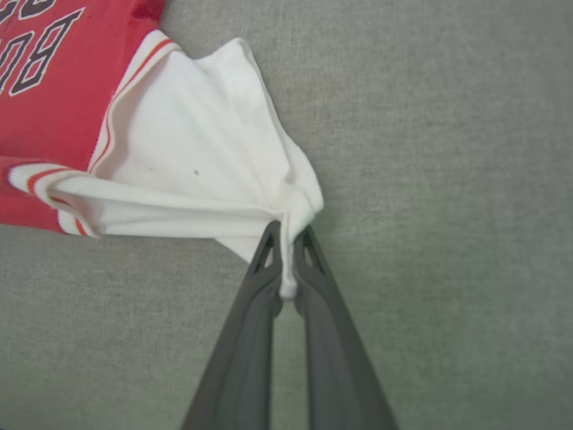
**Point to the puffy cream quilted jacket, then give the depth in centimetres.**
I can't answer that: there isn't a puffy cream quilted jacket in the photo.

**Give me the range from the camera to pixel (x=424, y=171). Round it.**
11 cm.

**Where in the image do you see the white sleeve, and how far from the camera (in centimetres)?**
(x=184, y=149), 14 cm

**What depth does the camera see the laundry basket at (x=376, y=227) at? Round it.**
The camera can't see the laundry basket from here.

